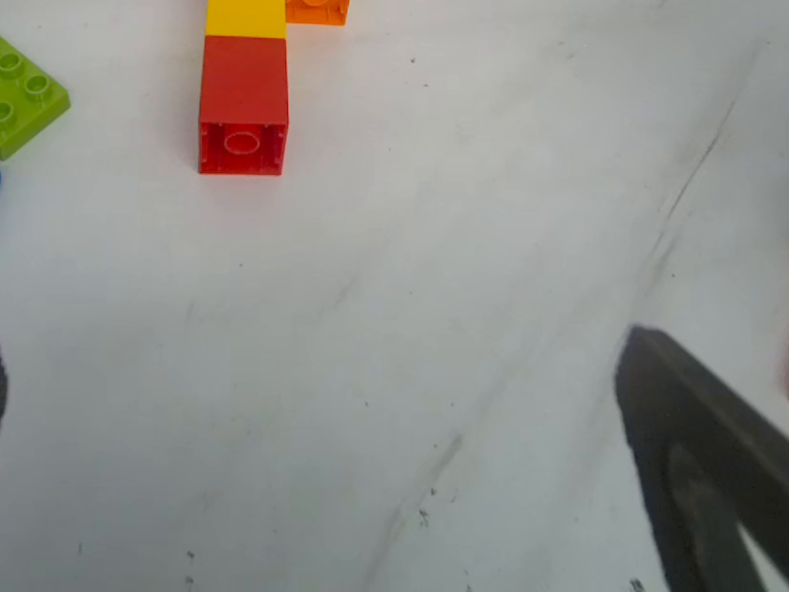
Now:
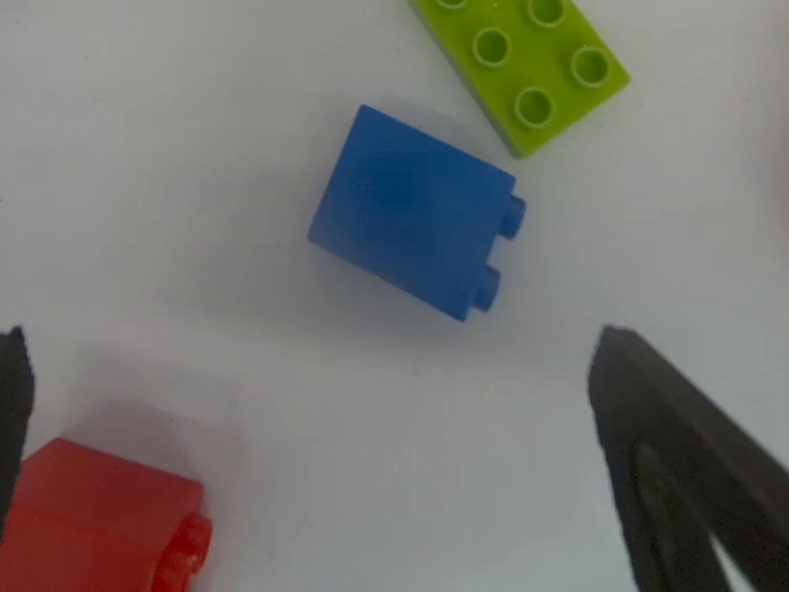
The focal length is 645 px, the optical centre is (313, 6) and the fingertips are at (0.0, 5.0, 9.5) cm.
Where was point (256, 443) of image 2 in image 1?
out of view
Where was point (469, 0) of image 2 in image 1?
out of view
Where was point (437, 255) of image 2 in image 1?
out of view
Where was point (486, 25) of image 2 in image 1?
out of view
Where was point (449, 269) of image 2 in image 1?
out of view
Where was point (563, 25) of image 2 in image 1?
[19, 67]
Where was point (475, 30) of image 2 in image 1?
out of view
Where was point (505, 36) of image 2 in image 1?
out of view
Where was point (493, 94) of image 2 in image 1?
out of view
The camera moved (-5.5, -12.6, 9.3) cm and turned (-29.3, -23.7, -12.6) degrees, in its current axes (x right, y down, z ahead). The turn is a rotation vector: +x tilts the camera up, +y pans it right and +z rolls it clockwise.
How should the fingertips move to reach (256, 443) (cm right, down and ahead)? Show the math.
Same point in image 1: out of view, so can't triangulate
Depth ≈ 15.0 cm
Right of the camera ≈ -1.3 cm
Down from the camera ≈ 9.5 cm
From the fingertips = (right, down, depth) − fingertips = (-1.3, 9.5, 15.0) − (0.0, 5.0, 9.5) = (-1.3, 4.5, 5.5) cm
Would closing now pinch that exact spot? no
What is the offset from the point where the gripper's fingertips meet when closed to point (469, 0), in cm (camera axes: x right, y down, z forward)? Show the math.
Same point in image 1: out of view, so can't triangulate
Depth ≈ 15.6 cm
Right of the camera = (x − centre x) × depth / focal length = (469 − 313) × 15.6 / 645 = 3.8 cm
Down from the camera = (y − centre y) × depth / focal length = (0 − 6) × 15.6 / 645 = -0.1 cm
From the fingertips = (right, down, depth) − fingertips = (3.8, -0.1, 15.6) − (0.0, 5.0, 9.5) = (3.8, -5.1, 6.1) cm
Would closing now pinch that exact spot? no
